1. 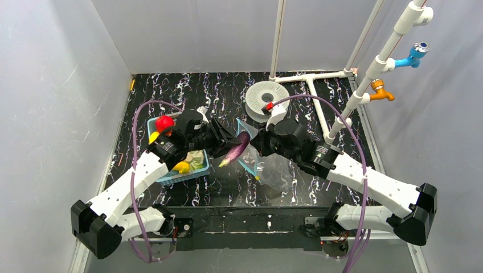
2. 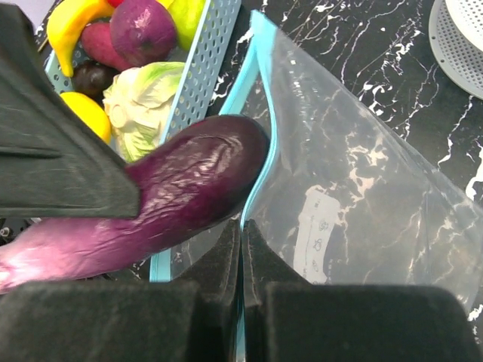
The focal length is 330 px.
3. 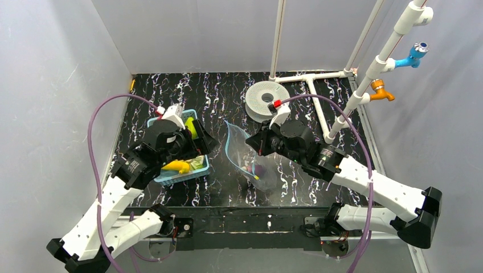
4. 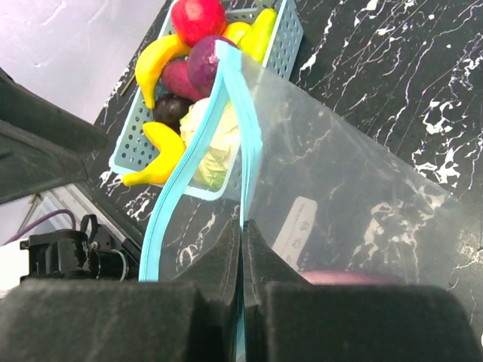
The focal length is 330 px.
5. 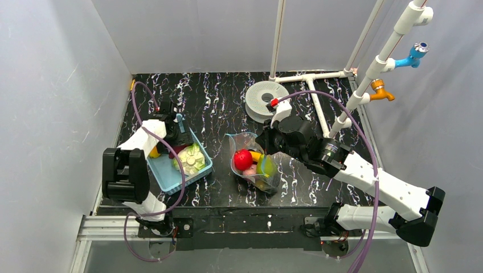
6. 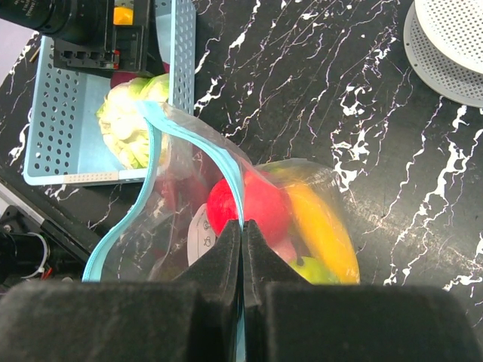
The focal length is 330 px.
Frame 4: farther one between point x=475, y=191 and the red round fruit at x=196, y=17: The red round fruit at x=196, y=17.
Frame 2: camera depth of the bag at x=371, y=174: 13.8 inches.
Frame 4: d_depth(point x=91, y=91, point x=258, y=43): 10.2 inches.
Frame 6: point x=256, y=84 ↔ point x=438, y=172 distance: 9.9 inches.
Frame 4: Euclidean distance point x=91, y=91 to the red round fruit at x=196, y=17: 13.7 inches.
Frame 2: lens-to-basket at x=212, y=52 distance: 16.0 inches.
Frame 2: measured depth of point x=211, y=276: 3.3 inches.
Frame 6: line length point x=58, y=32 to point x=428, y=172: 16.6 inches.
